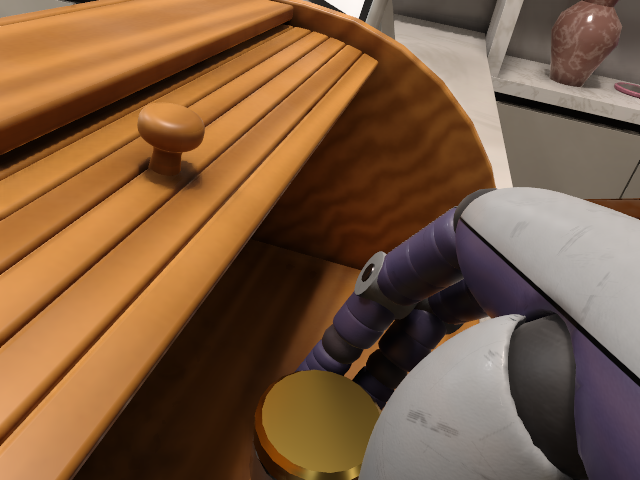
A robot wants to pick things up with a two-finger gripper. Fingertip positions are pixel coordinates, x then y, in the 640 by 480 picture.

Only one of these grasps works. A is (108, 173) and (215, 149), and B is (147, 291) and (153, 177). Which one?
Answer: A

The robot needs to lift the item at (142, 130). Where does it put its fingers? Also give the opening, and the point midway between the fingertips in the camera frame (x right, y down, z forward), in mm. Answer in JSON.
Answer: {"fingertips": [[82, 139], [240, 176]], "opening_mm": 39, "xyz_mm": [-39, -21, 133]}

